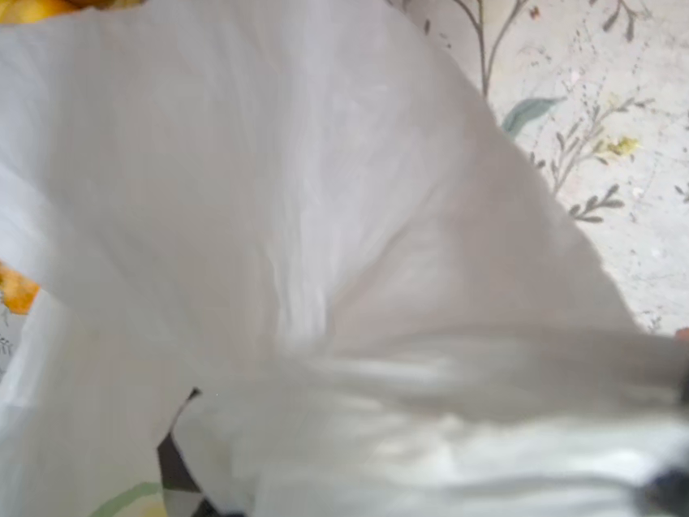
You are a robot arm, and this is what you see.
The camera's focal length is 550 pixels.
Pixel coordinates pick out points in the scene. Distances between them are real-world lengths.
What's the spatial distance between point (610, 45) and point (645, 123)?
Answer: It's about 30 millimetres.
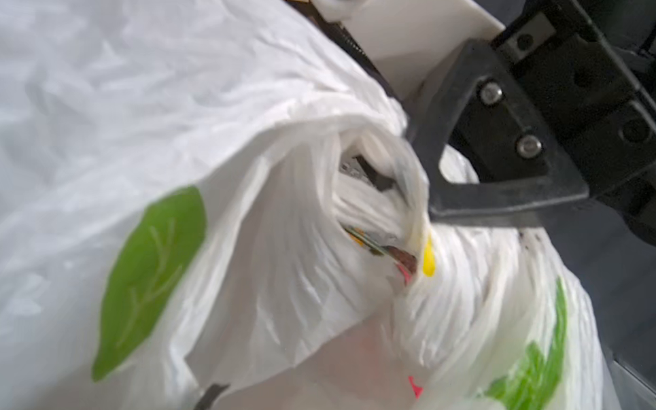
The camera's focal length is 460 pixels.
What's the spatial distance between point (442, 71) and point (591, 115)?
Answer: It's about 55 millimetres.
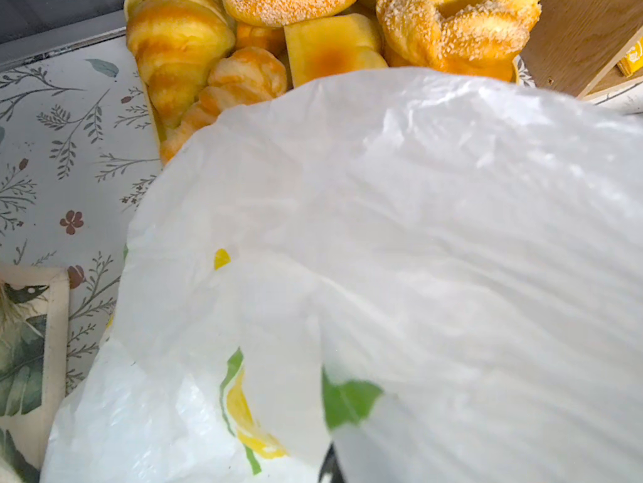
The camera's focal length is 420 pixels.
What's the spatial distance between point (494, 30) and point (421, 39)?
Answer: It's about 48 millimetres.
